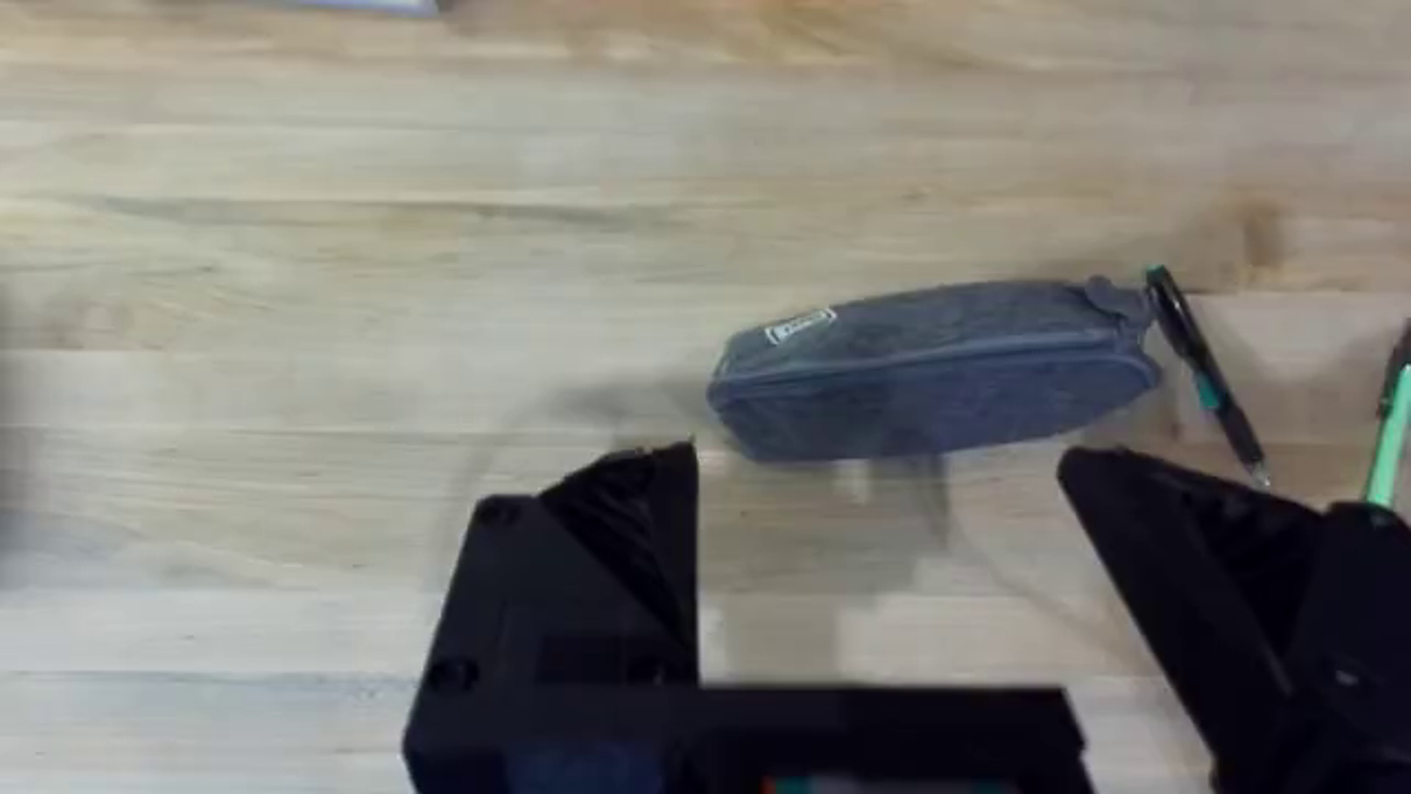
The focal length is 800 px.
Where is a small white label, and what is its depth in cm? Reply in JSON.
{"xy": [825, 316], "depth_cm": 43.0}
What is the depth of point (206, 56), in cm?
48.5
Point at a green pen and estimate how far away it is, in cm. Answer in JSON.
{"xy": [1394, 409], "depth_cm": 47.1}
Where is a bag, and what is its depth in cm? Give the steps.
Position in the image: (966, 365)
Edges: (711, 402), (1141, 341)
Apparent span = √((1141 − 711)² + (402 − 341)²) = 434 px
Real span ≈ 21.6 cm
Depth = focal length × real span / apparent span = 800 × 21.6 / 434 = 39.8 cm
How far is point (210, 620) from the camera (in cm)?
45.9
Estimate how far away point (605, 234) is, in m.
0.479
